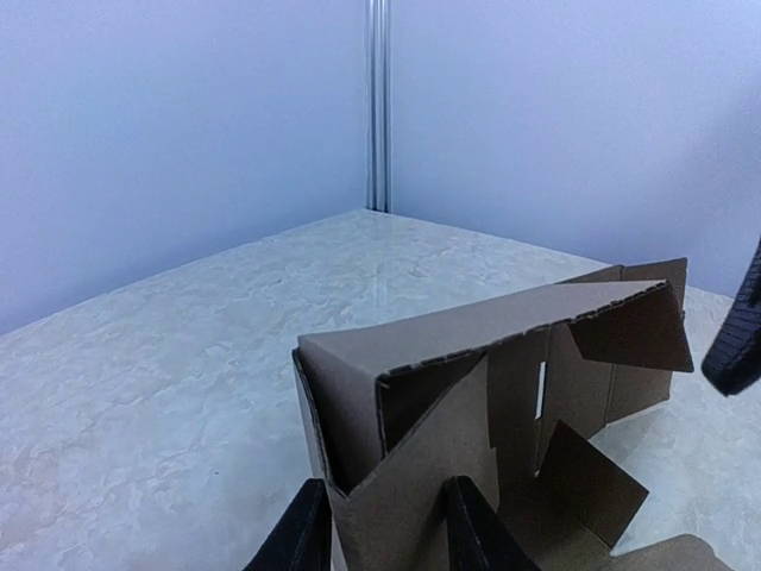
### Please give the three-axis offset from the jaws to the paper box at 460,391. A rough figure will do.
Right: 1 in, up: 1 in, forward: 1 in.

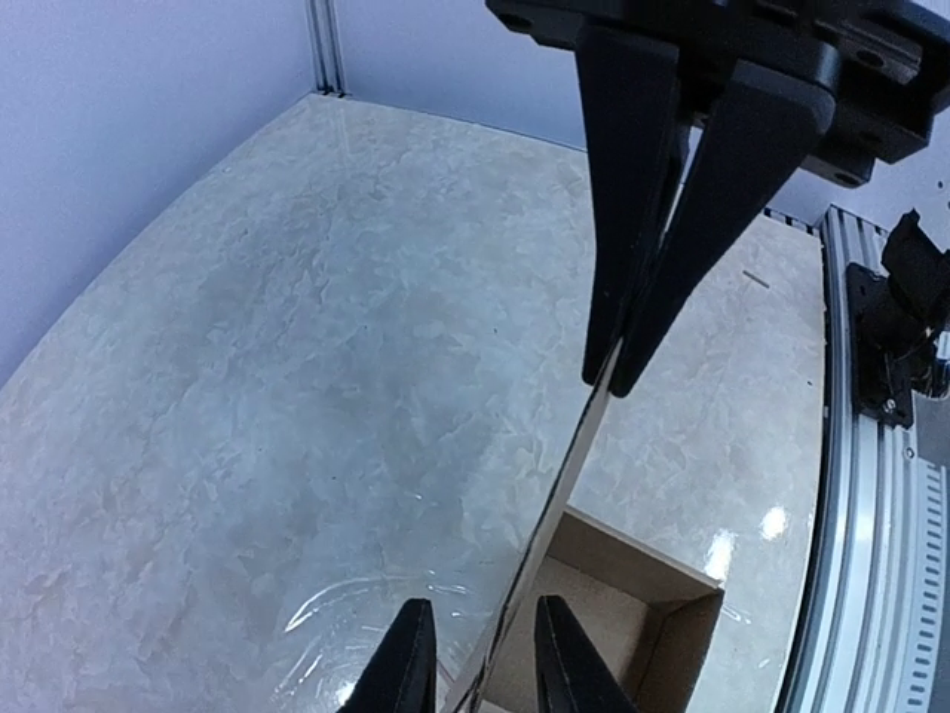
### Please give the three-axis offset from the jaws to the box at 647,612. A rough figure will do.
Right: 4 in, down: 7 in, forward: 5 in.

